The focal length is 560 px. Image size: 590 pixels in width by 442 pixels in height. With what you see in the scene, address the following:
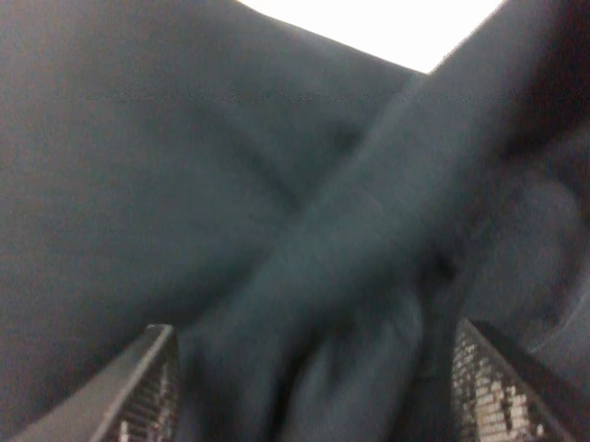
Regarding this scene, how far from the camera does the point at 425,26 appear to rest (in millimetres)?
251

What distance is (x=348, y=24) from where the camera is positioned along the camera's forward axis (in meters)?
0.245

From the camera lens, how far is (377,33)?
24.7 cm

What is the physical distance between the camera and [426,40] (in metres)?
0.251

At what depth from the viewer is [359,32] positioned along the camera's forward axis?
0.807 feet
